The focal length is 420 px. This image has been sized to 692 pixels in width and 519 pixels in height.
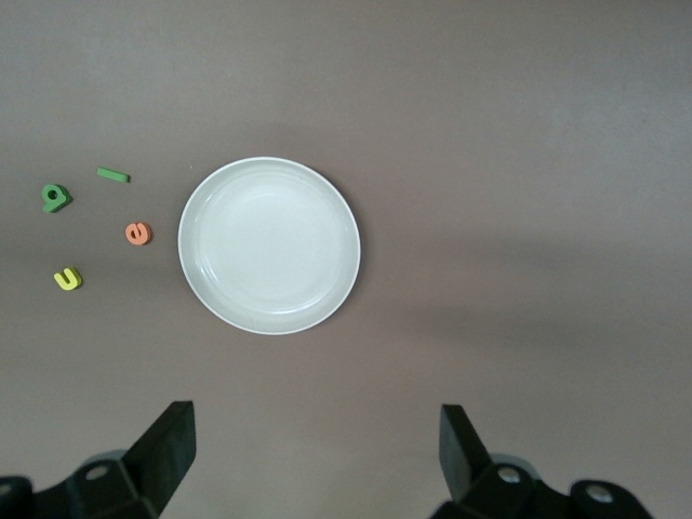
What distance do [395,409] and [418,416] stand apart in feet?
0.11

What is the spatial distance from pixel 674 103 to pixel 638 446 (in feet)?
1.36

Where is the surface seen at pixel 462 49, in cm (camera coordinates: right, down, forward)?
(11.4, -21.3, 41.7)

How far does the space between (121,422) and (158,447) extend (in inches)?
20.69

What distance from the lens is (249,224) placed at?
0.47 metres

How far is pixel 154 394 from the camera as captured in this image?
541mm

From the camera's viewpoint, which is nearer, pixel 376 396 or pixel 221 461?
pixel 376 396

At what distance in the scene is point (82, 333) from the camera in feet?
1.71

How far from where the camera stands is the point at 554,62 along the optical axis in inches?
16.41

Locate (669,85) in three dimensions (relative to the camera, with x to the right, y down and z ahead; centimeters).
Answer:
(32.4, -17.7, 41.9)

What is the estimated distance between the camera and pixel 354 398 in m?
0.53

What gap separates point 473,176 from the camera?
451 mm

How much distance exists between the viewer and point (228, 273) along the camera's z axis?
0.48m

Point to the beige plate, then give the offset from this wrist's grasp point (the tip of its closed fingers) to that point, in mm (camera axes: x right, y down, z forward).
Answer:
[269, 247], offset (-79, -76, 312)

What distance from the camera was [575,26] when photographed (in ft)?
1.34

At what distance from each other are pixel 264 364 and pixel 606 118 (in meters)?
0.47

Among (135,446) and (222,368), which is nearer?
(135,446)

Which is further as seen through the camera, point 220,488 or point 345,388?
point 220,488
